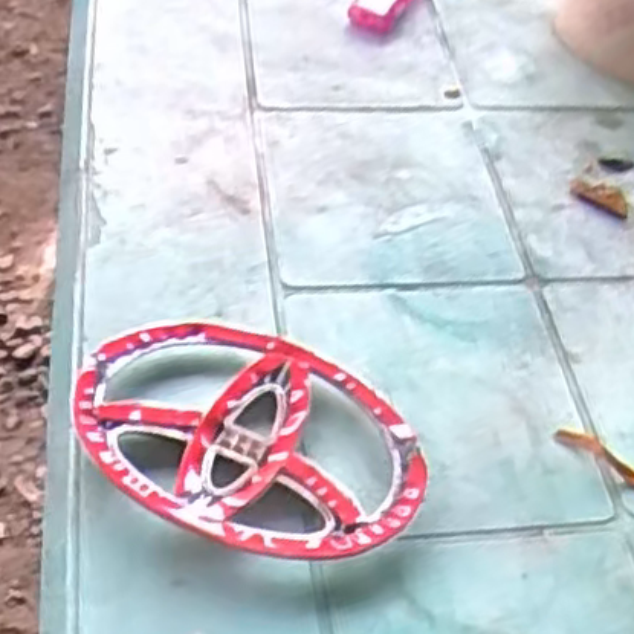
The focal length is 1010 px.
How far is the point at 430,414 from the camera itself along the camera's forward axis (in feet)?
1.162

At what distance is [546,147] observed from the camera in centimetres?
46.1

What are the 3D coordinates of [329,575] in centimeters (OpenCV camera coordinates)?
(0.4, 7.9, 30.8)

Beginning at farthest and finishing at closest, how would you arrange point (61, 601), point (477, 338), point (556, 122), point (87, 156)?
point (556, 122)
point (87, 156)
point (477, 338)
point (61, 601)

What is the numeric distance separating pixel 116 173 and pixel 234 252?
2.62 inches

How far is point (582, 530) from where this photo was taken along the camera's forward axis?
1.087 feet

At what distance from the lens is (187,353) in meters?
0.352

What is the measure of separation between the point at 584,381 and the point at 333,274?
10.2 centimetres

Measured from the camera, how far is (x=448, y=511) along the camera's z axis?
329mm

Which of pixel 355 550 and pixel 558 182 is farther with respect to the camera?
pixel 558 182

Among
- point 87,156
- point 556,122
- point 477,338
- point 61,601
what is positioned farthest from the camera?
point 556,122

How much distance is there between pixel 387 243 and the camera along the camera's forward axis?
408mm

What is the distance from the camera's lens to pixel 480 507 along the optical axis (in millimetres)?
332

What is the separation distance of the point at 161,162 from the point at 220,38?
0.298 ft

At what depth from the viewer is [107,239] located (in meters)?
0.390

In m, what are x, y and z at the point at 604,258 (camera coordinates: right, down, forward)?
(0.119, -0.024, 0.419)

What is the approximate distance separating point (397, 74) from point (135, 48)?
12.4cm

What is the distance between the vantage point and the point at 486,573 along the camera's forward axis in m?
0.316

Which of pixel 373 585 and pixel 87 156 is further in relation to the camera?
pixel 87 156

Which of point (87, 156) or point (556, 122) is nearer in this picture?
point (87, 156)

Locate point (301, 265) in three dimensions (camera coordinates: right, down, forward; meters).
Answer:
(-0.006, -0.020, 0.394)

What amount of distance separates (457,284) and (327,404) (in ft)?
0.276

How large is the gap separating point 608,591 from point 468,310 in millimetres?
120
